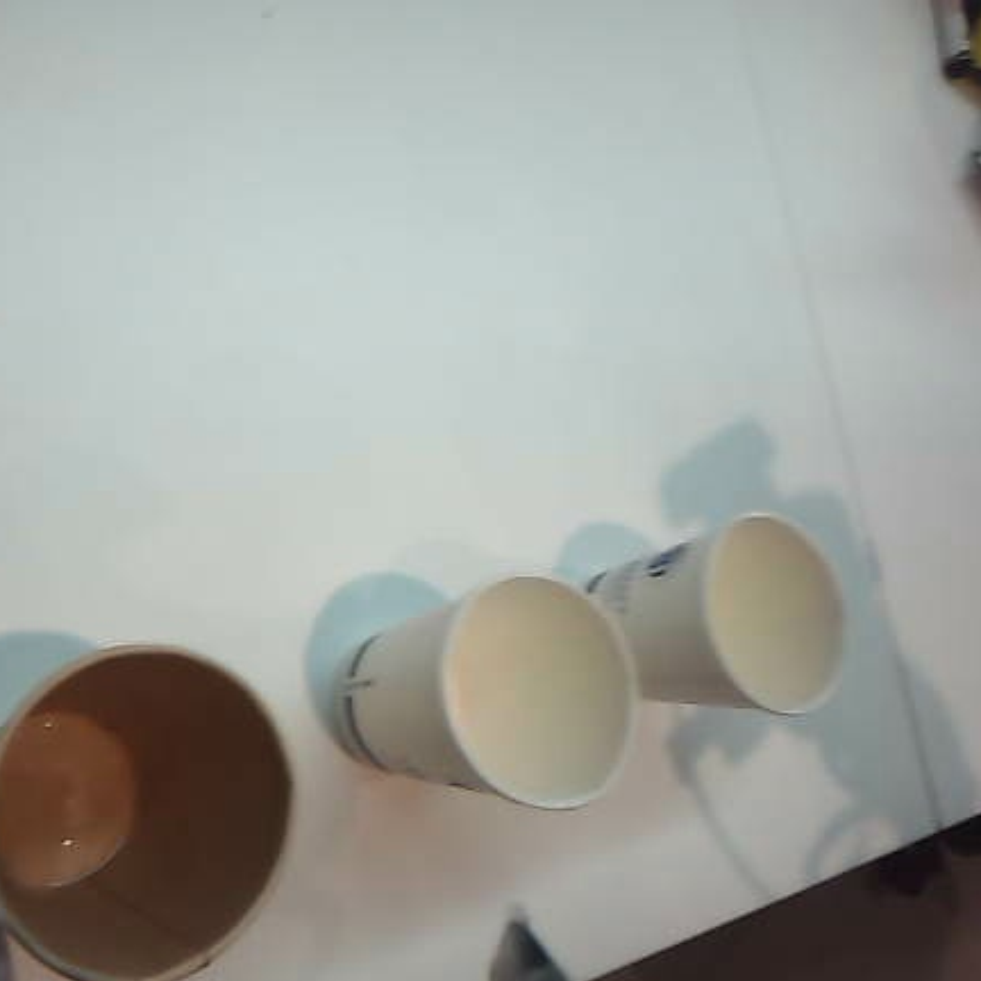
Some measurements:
### If a vertical crop line were drawn between the brown cup at pixel (175, 784) and the white cup at pixel (502, 693), which side, left or right, should you keep to retain the white cup at pixel (502, 693)?
a) left
b) right
b) right

### If a cover slid in from the right edge of the image, would the white cup at pixel (502, 693) be hidden after or before the brown cup at pixel (175, 784)?
a) before
b) after
a) before

